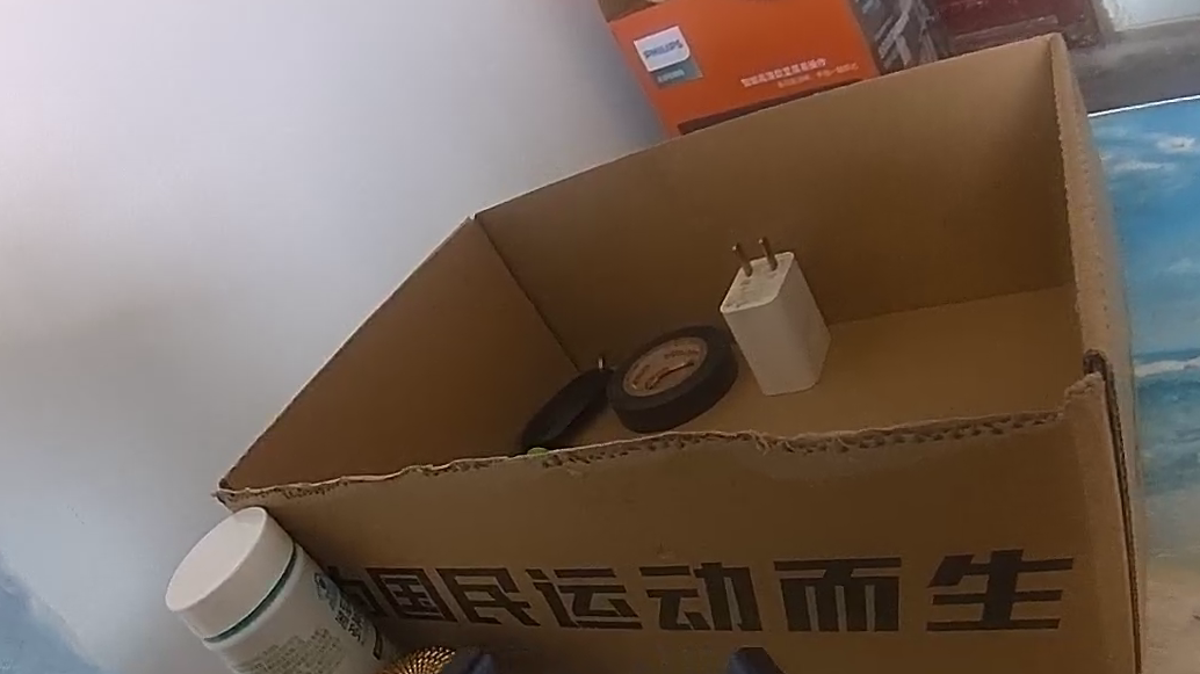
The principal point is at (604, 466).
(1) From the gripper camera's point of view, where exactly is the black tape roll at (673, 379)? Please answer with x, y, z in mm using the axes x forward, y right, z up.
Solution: 407, 30, 39
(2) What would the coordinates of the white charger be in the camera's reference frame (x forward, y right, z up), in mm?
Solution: 342, 64, 62
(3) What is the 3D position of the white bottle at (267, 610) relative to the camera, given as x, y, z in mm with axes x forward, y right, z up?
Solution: 268, -113, -49
